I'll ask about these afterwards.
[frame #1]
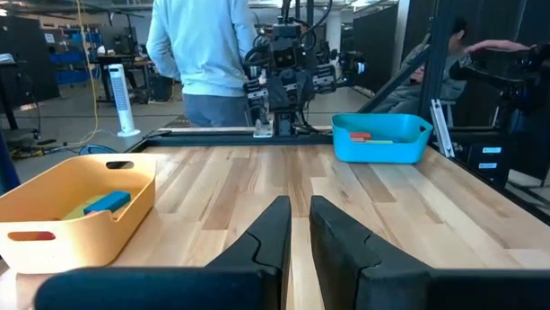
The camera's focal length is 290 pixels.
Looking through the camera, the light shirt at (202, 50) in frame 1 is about 1.1 m away.
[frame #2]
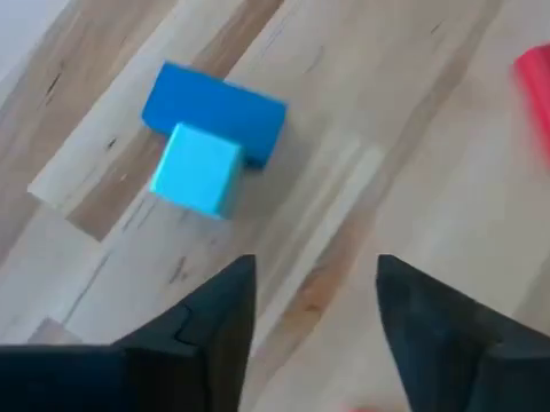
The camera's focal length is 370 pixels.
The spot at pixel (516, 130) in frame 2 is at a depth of 0.2 m.
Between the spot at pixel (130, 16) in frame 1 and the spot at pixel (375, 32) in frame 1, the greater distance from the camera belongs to the spot at pixel (130, 16) in frame 1.
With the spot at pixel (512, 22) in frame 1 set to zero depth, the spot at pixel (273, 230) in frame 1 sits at -2.2 m.
